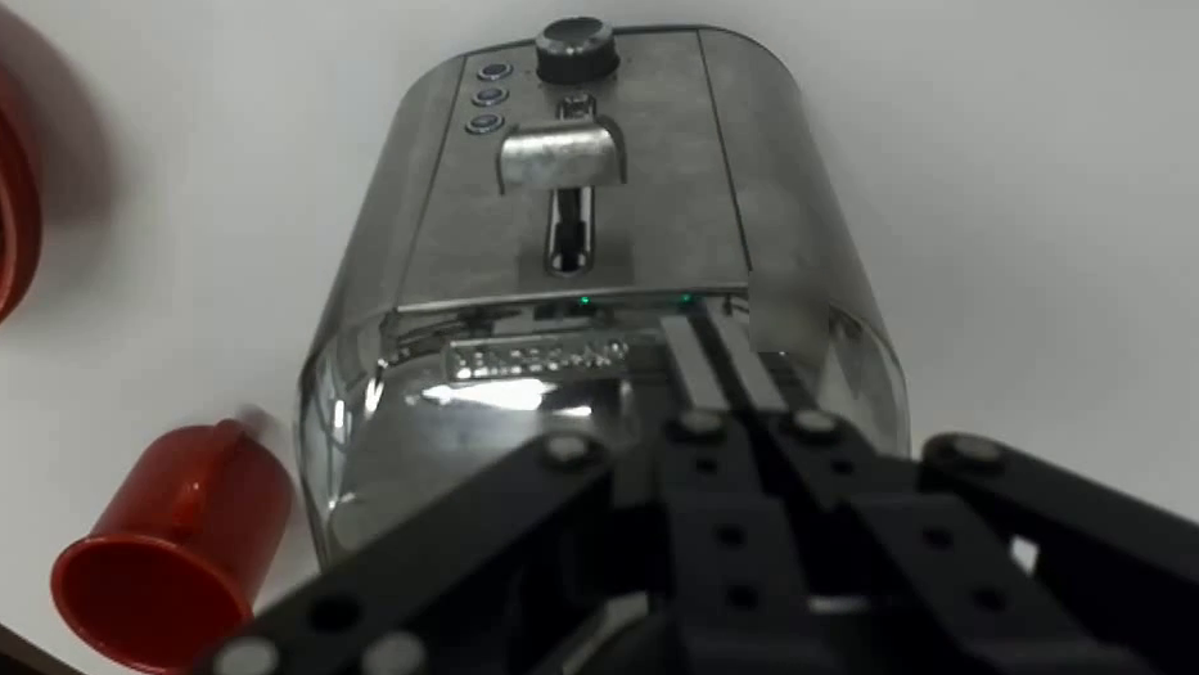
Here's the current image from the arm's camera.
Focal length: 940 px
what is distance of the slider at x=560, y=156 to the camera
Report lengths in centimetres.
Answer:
22.3 centimetres
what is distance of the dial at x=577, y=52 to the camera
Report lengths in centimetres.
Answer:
28.0 centimetres
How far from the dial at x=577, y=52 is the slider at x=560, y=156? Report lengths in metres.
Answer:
0.070 metres
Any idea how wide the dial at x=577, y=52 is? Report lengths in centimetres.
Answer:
2.4 centimetres
